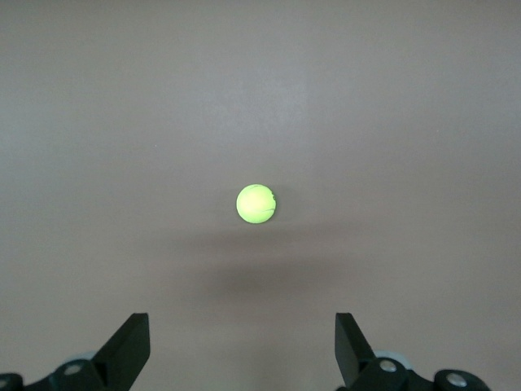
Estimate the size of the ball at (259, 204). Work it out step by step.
Real size ≈ 6.7 cm
Edge pixels: (236, 204), (276, 204)
Size in the image = 276 - 236 = 40 px
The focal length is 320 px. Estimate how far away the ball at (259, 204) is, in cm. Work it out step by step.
Depth = focal length * real size / size in the image = 320 * 6.7 / 40 = 53.6 cm
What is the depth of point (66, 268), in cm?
58.6
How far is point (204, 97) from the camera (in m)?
0.541
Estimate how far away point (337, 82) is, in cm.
53.4
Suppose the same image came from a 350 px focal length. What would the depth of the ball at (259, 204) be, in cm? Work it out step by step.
Depth = focal length * real size / size in the image = 350 * 6.7 / 40 = 58.6 cm
